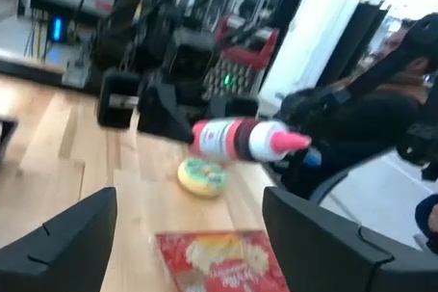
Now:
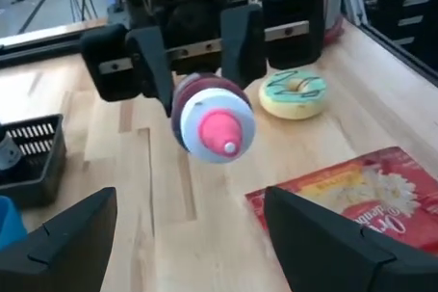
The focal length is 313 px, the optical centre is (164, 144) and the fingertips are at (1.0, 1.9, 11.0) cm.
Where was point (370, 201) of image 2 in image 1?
[240, 259]
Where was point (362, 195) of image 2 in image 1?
[236, 254]
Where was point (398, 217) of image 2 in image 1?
[255, 273]
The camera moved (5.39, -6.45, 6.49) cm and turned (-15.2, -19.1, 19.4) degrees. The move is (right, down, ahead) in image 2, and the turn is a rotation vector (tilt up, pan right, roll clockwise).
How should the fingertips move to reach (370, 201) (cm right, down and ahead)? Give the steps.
Same point in image 1: (240, 259)
Lens distortion: small
Without the rotation = (240, 259) rotated by (15.2, 19.1, -19.4) degrees = (382, 130)
Shift in y = 130 - 201 = -71 px
Pixels from centre = 130 - 144 = -14 px
Depth = (focal length * move down - pixels from centre * move ahead) / shift = (313 * (-6.45) - (-14) * 6.49) / (-71) = (-2018.85 - (-90.86)) / (-71) = -1927.99 / (-71) = 27.2 cm
Right of the camera ≈ 18.1 cm
Down from the camera ≈ 5.1 cm
From the fingertips = (right, down, depth) - fingertips = (18.1, 5.1, 27.2) - (1.0, 1.9, 11.0) = (17.1, 3.2, 16.2) cm
Between the fingers? no
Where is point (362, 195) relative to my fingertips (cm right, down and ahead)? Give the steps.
Same point in image 1: (236, 254)
Lens distortion: small
Without the rotation = (236, 254) rotated by (15.2, 19.1, -19.4) degrees = (375, 126)
Shift in y = 126 - 195 = -69 px
Pixels from centre = 126 - 144 = -18 px
Depth = (focal length * move down - pixels from centre * move ahead) / shift = (313 * (-6.45) - (-18) * 6.49) / (-69) = (-2018.85 - (-116.82)) / (-69) = -1902.03 / (-69) = 27.6 cm
Right of the camera ≈ 17.7 cm
Down from the camera ≈ 4.5 cm
From the fingertips = (right, down, depth) - fingertips = (17.7, 4.5, 27.6) - (1.0, 1.9, 11.0) = (16.7, 2.6, 16.6) cm
Between the fingers? no
